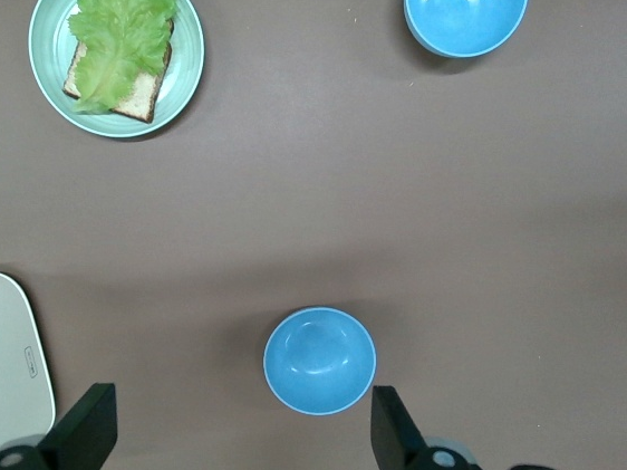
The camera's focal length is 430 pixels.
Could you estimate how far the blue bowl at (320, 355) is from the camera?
~56.0 centimeters

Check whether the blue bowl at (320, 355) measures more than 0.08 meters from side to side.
yes

